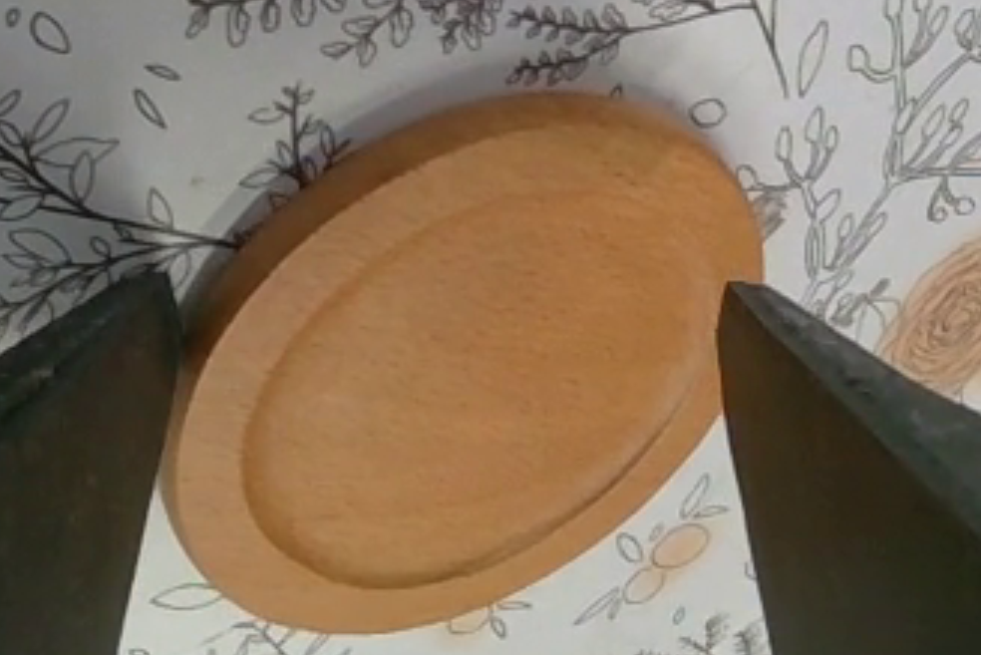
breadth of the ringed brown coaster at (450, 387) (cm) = 8.7
